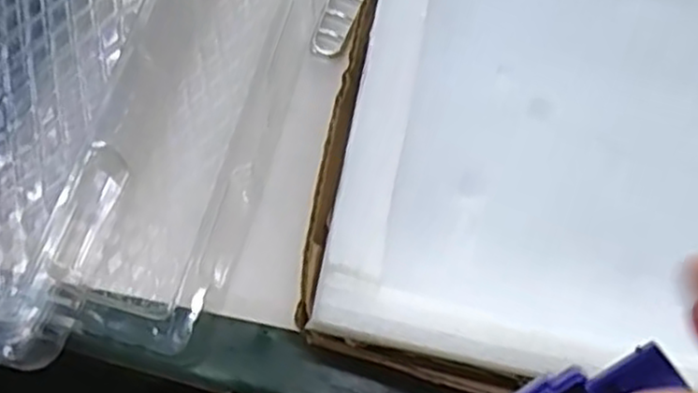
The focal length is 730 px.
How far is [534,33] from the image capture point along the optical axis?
1.135 ft

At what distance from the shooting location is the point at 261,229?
37.4cm

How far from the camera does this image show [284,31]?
1.247ft

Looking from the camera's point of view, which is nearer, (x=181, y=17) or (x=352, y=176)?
(x=352, y=176)

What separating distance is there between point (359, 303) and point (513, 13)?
0.162 metres

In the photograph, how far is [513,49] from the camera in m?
0.341

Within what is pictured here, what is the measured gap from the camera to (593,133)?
0.338 m

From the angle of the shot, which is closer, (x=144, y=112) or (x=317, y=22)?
(x=144, y=112)

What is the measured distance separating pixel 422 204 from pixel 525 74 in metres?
0.084

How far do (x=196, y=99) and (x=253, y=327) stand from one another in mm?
121

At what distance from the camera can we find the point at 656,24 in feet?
1.171

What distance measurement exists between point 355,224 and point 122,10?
0.501 ft

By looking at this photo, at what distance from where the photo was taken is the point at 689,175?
1.109 ft

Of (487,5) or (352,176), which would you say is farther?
(487,5)

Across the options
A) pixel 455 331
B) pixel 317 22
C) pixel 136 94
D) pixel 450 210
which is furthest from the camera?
pixel 317 22

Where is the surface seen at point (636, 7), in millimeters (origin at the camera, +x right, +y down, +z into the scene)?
(142, -93, 359)

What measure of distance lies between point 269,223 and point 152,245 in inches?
2.32

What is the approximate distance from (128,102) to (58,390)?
2.203ft

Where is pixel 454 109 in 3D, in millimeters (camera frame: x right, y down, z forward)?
(47, -39, 327)

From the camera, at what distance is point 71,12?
0.338 metres

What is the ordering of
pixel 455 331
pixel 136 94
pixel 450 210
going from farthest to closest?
pixel 136 94 → pixel 450 210 → pixel 455 331

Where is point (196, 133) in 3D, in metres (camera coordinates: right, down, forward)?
(-0.078, -0.033, 0.379)

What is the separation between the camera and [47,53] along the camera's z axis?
13.22 inches
